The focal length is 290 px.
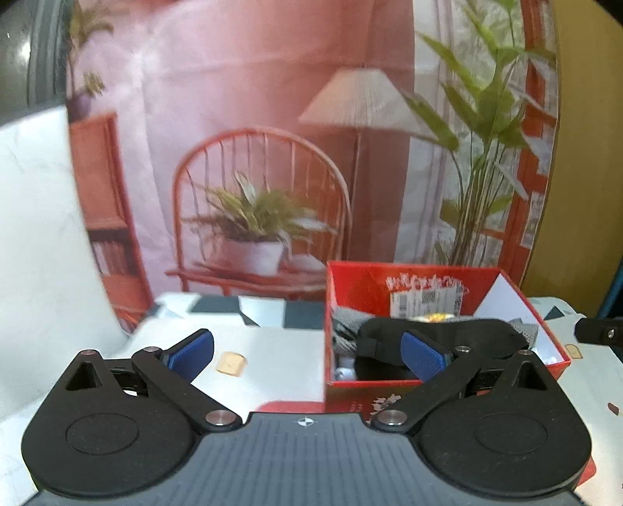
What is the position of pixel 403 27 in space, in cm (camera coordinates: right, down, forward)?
(18.7, -45.3, 40.0)

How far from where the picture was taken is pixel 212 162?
568 mm

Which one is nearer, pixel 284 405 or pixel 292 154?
pixel 284 405

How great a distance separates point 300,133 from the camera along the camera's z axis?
20.84 inches

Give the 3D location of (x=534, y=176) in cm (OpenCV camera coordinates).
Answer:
(53.9, -20.2, 50.6)

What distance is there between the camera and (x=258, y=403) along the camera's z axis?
0.35 metres

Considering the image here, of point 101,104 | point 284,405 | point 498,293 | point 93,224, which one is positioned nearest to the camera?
point 284,405

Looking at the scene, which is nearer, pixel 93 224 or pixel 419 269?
pixel 419 269

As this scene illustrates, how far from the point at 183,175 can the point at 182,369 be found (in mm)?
578

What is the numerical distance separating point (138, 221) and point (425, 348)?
73.0cm

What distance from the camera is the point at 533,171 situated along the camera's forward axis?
501 millimetres

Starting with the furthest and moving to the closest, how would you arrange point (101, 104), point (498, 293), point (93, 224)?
point (93, 224)
point (101, 104)
point (498, 293)

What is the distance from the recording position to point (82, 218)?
0.65 m

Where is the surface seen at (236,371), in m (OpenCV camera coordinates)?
(-0.103, 0.163, 0.402)

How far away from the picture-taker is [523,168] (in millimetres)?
504

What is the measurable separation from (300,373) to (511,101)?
0.68 m

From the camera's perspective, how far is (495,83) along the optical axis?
1.394 feet

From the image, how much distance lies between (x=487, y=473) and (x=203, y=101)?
645 mm

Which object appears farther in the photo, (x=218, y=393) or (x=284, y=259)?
(x=284, y=259)

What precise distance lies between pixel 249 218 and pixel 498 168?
1.874 feet

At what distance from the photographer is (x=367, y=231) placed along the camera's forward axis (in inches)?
24.73

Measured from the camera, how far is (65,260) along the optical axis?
0.75 metres

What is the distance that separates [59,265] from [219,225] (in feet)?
2.18
